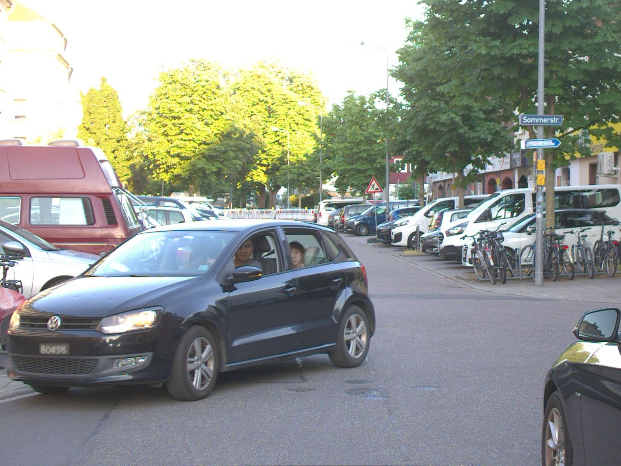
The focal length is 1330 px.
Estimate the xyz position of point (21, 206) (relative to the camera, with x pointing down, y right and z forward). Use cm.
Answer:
(-40, -434, 2000)

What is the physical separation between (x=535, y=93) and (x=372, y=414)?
67.3 feet

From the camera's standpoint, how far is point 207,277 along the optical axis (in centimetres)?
1090

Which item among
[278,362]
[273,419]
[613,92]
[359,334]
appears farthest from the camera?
[613,92]

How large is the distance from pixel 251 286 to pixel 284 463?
3195 millimetres

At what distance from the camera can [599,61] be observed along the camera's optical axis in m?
27.3

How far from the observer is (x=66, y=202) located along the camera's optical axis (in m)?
21.3

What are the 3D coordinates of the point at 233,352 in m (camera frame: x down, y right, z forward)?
(0.96, -0.62, 10.79)

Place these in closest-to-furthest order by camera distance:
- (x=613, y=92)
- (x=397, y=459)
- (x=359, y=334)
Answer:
(x=397, y=459) < (x=359, y=334) < (x=613, y=92)

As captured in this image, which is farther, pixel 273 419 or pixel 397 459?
pixel 273 419

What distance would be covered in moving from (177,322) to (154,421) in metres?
1.11

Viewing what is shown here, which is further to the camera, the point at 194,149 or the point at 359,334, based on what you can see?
the point at 194,149

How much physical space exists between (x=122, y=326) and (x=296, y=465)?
2858mm

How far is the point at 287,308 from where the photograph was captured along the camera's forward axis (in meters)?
11.3

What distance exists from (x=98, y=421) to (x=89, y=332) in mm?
880

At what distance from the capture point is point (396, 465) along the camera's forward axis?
799 cm

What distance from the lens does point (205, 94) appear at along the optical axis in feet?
247

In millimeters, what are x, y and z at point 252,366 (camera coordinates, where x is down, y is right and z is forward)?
(1098, -482, 11002)

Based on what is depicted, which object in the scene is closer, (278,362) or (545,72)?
(278,362)

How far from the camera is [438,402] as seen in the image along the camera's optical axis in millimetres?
10267

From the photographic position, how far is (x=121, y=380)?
10205mm

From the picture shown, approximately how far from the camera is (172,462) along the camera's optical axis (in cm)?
797

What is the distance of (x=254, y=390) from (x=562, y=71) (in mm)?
18818
